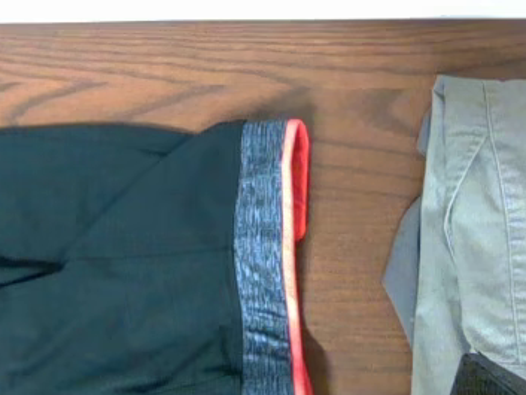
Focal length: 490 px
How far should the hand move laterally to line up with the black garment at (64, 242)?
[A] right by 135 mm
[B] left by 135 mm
[B] left by 135 mm

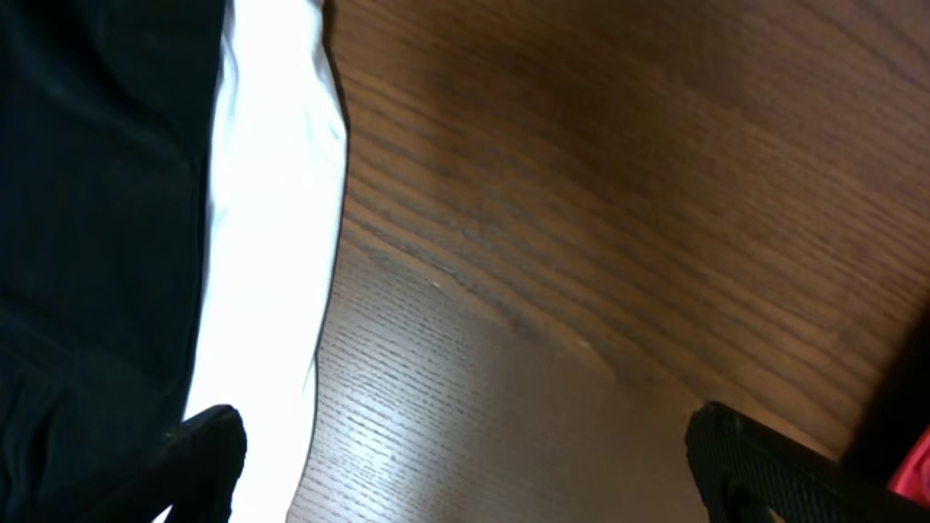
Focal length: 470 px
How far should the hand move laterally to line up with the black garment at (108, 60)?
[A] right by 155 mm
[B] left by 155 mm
[B] left by 155 mm

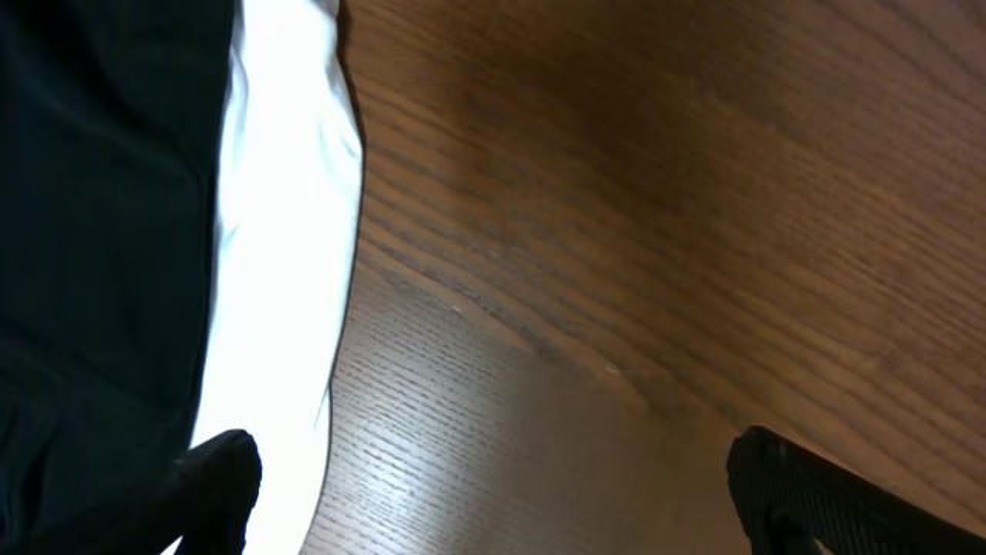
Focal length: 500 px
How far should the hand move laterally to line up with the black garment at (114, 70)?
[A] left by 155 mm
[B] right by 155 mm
[A] left by 155 mm

